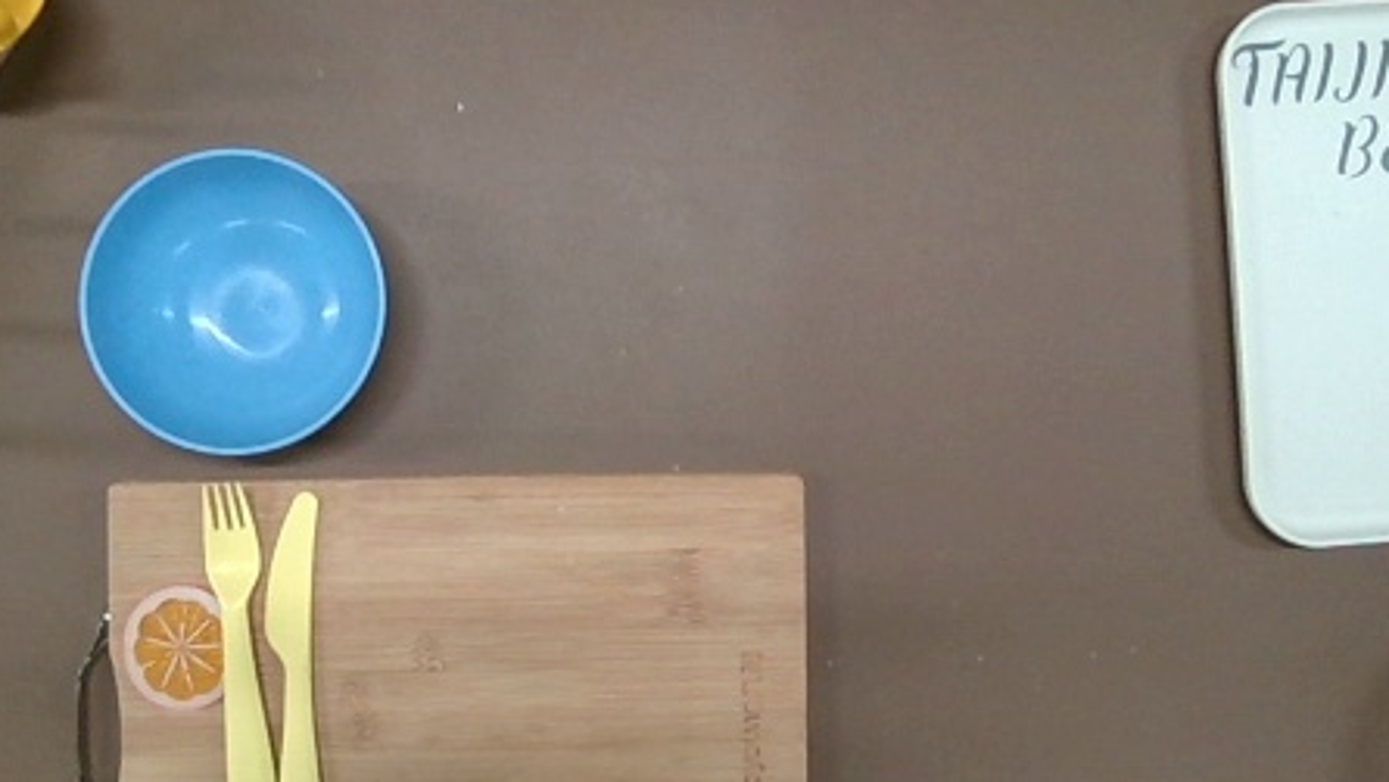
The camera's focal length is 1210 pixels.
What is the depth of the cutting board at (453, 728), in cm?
57.2
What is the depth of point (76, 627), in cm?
58.0
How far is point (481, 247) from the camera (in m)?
0.59
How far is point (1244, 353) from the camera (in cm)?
58.9
